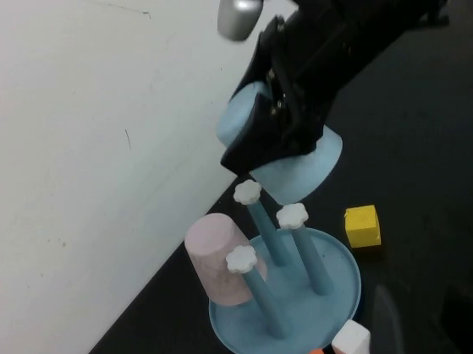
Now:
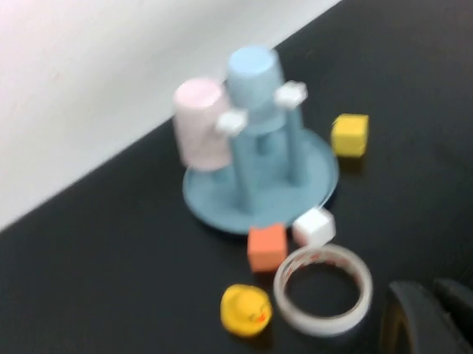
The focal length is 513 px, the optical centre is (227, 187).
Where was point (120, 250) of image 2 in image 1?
out of view
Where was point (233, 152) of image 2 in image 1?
[250, 287]
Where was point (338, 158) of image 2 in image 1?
[356, 253]
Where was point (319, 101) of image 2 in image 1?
[321, 196]
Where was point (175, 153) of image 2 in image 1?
[194, 285]
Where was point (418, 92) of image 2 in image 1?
[416, 165]
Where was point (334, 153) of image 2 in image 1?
[351, 249]
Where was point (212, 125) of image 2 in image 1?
[224, 265]
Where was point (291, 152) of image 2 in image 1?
[308, 265]
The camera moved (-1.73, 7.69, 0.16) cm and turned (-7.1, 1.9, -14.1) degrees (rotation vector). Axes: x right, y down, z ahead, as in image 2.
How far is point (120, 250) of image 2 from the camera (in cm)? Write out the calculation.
In image 1: out of view, so can't triangulate
Depth by eye ≈ 59.9 cm
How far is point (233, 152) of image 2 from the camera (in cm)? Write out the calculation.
In image 1: (250, 287)
Lens distortion: small
Corrected for the turn = (250, 287) rotated by (7.1, -1.9, 14.1) degrees = (216, 223)
Parallax in y = 223 − 152 = 71 px
Pixels from centre = 223 − 187 = 36 px
Depth = (focal length × move down − pixels from centre × move ahead) / parallax = (513 × 7.69 − 36 × 0.16) / 71 = (3944.97 − 5.76) / 71 = 3939.21 / 71 = 55.5 cm
